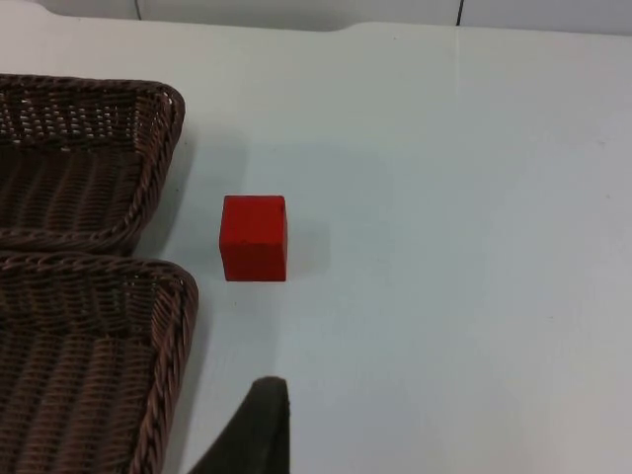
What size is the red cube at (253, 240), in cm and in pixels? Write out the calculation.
Real size ≈ 6.7 cm
Opposite edges: (253, 196), (253, 280)
Size in the image = 280 − 196 = 84 px
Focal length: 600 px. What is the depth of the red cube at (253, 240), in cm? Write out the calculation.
Depth = focal length × real size / size in the image = 600 × 6.7 / 84 = 47.9 cm
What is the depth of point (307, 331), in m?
0.45
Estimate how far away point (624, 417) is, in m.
0.41
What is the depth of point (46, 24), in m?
0.73
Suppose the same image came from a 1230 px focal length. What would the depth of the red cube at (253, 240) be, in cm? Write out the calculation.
Depth = focal length × real size / size in the image = 1230 × 6.7 / 84 = 98.1 cm
